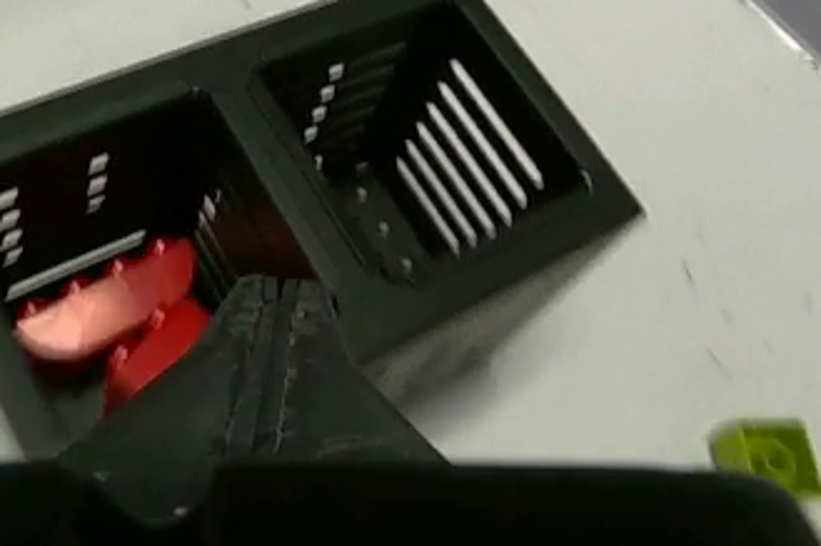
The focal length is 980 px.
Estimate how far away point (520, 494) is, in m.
0.033
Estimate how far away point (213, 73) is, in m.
0.281
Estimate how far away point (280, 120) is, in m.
0.278
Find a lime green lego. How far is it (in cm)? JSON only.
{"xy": [772, 452], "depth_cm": 38.7}
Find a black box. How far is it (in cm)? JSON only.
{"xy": [368, 143], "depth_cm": 38.6}
